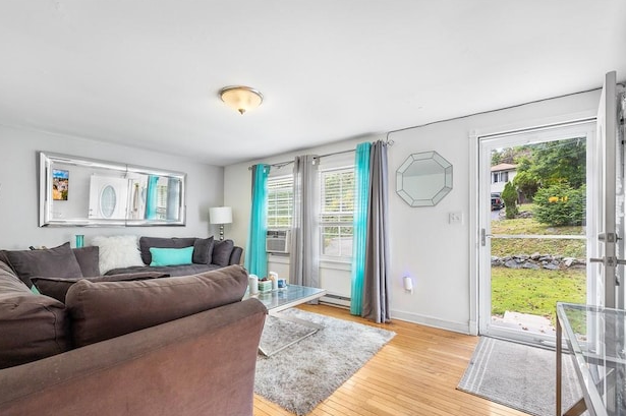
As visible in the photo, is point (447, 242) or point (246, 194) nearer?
point (447, 242)

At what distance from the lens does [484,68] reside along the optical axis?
6.77 feet

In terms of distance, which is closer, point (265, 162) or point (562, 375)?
point (562, 375)

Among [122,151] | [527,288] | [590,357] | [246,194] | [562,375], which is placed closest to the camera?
[590,357]

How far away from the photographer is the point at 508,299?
9.38 feet

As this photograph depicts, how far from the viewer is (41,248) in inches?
126

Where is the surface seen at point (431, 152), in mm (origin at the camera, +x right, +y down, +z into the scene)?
(1343, -637, 3201)

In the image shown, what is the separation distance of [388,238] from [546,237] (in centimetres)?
148

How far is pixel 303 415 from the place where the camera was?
1661 millimetres

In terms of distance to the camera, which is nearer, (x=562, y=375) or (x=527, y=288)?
(x=562, y=375)

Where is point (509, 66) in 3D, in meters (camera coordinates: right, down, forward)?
(1.42, -1.02, 2.04)

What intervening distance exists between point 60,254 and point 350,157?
352cm

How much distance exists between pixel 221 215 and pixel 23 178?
249 cm

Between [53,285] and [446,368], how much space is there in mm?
2535

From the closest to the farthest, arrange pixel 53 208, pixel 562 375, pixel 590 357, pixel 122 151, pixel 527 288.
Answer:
pixel 590 357 < pixel 562 375 < pixel 527 288 < pixel 53 208 < pixel 122 151

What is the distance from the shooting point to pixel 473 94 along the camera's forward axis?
8.09 ft

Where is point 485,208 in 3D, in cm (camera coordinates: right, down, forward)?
(179, 0, 293)

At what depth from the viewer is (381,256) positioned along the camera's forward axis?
3.30 m

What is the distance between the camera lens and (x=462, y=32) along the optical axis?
167cm

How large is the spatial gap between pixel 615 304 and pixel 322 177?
10.3 ft

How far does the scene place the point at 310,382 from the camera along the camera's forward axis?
6.47 ft

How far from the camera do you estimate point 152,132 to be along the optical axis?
11.6 feet

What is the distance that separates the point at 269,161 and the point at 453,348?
364 cm
